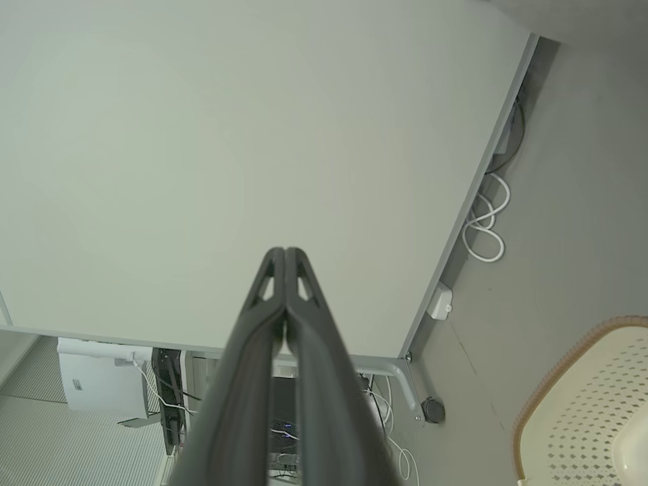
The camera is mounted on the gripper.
[INFO] d(pixel <1, 466>, pixel <43, 111>) (cm): 217.8
[INFO] depth to pixel <43, 111> (cm): 57.6
[INFO] larger camera distance pixel <67, 140> or pixel <98, 409>: pixel <98, 409>
